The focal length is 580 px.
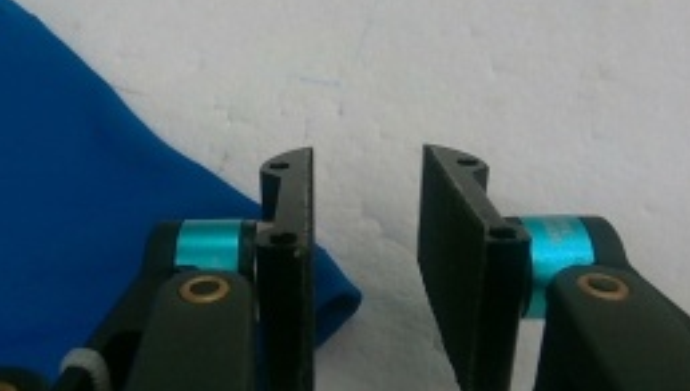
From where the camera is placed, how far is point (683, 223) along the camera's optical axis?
11.9 centimetres

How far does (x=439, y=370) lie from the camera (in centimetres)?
11.0

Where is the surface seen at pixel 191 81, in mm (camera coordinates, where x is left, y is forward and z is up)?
(41, 151, 30)

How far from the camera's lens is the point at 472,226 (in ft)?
0.269

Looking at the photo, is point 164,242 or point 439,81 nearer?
point 164,242

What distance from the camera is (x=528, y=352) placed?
104 mm

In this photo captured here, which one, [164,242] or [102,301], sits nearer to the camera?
[164,242]

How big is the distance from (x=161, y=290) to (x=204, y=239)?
16 millimetres

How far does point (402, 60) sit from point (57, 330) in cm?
9.9

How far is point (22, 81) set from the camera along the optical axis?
0.148m

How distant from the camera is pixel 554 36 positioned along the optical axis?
0.145m

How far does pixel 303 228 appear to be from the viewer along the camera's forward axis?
7.9cm

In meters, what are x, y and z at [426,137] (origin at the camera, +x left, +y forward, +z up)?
(-0.018, 0.135, 0.013)

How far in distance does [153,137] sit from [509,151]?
3.25 inches

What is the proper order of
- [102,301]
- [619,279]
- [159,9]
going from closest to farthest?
1. [619,279]
2. [102,301]
3. [159,9]

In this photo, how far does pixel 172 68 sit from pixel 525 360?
11.2 cm

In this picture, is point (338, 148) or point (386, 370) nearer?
point (386, 370)

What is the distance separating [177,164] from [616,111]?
0.327 feet

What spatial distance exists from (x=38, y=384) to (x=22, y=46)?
12.8cm

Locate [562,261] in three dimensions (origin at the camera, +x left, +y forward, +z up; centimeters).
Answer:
(-2.9, 7.9, -0.9)

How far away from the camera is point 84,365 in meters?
0.063

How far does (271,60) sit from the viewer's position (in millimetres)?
151

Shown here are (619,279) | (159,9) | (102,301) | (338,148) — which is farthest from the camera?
(159,9)
